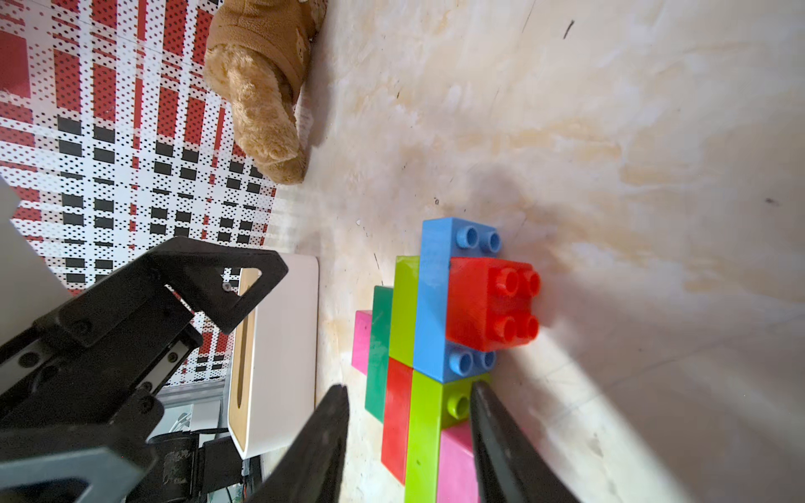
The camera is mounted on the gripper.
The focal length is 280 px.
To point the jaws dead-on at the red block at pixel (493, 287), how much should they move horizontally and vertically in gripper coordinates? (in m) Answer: Right by 0.033 meters, up by 0.028 meters.
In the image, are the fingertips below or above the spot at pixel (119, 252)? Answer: Below.
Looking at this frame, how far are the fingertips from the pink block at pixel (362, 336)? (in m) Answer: Approx. 0.077 meters.
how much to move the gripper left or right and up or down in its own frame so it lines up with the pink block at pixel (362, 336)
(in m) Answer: Left by 0.026 meters, down by 0.031 meters.
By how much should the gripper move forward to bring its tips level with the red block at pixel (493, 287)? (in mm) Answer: Approx. 26 millimeters.
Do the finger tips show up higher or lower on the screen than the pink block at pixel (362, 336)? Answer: Lower.
